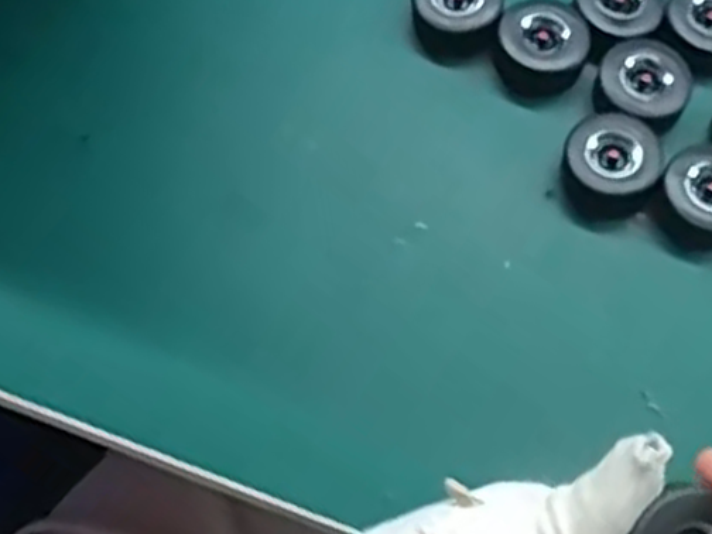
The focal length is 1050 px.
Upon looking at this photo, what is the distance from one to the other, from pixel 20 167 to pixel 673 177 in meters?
0.25

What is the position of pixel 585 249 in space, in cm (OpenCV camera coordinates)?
(8.8, -0.7, 39.7)

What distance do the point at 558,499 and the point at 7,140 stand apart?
260 millimetres

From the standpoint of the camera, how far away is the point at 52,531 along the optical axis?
1.663 feet

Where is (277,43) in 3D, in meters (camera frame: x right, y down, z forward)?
(-0.032, -0.093, 0.434)

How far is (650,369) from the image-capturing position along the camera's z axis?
0.39 m

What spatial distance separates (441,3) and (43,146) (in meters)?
0.17

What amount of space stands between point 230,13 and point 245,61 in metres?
0.02

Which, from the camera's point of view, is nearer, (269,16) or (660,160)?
(660,160)

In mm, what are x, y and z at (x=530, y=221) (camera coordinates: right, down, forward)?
(67, -18, 400)

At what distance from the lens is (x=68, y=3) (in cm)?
44.4

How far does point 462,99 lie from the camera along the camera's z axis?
1.392ft

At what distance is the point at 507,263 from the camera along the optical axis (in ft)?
1.30

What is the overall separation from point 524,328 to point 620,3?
142mm

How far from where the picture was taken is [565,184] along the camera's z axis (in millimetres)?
404

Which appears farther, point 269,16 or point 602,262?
point 269,16

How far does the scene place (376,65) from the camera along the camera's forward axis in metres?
0.43

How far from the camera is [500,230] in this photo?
39.9cm

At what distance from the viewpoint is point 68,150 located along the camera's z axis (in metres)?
0.42

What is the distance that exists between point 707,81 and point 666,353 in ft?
0.36
